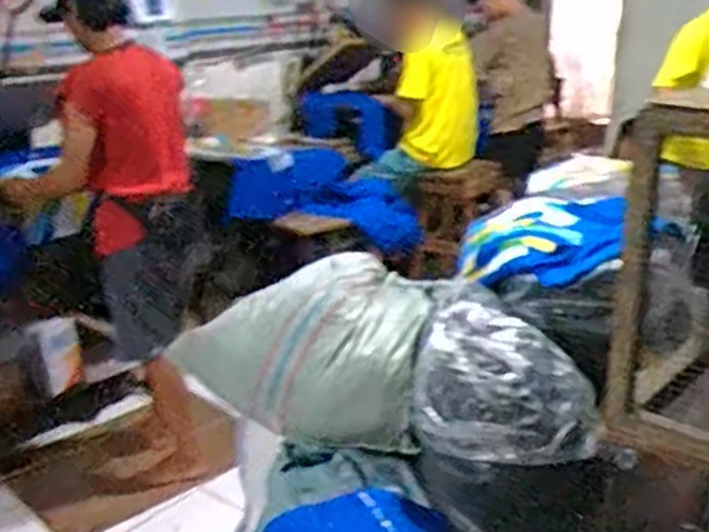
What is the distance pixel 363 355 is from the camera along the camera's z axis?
1728mm

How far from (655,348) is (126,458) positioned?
186.0 cm

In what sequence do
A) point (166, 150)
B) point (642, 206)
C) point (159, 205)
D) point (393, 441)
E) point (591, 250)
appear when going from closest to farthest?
point (642, 206), point (393, 441), point (591, 250), point (166, 150), point (159, 205)

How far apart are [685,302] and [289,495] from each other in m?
0.922

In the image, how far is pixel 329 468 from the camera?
5.679 feet

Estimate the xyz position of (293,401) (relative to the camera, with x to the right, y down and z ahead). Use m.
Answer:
(-0.132, 0.294, 1.750)

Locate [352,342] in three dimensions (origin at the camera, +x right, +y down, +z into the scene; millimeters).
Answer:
(-5, 166, 1744)

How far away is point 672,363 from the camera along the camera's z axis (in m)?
1.604

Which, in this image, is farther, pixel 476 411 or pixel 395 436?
pixel 395 436

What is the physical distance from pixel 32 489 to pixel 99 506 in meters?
0.246

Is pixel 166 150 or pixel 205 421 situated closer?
pixel 166 150

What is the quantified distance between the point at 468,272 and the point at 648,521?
835 mm

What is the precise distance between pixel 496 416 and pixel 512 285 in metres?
0.503

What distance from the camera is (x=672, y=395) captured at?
1589 millimetres

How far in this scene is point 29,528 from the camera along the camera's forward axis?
2502 mm

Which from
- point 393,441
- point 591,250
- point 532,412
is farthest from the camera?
point 591,250

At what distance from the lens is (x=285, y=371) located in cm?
175.3

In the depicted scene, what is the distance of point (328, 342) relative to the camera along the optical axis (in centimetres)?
174.8

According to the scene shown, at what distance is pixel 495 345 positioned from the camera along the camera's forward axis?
63.82 inches

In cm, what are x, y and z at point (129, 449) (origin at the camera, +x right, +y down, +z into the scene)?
(-77.4, 63.2, 276.8)

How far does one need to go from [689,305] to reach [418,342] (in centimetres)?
55.9

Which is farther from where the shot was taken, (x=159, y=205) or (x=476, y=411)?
(x=159, y=205)

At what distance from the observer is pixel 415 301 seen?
1.917 m
